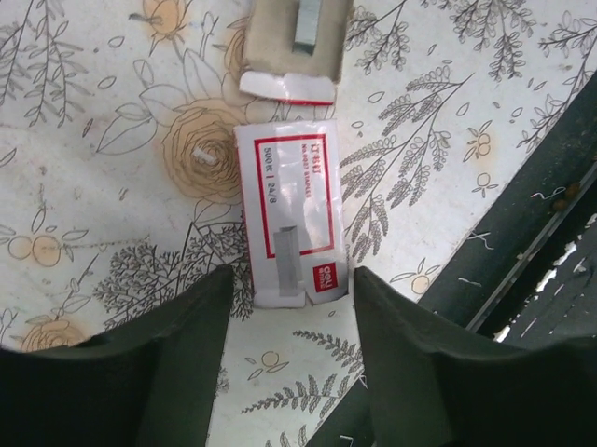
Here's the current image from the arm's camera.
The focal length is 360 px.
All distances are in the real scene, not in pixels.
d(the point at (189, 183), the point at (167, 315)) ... 66 millimeters
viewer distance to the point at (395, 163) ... 150 millimeters
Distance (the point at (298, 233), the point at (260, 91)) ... 57 millimeters
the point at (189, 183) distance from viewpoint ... 145 millimeters
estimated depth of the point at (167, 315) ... 93 millimeters
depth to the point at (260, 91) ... 140 millimeters
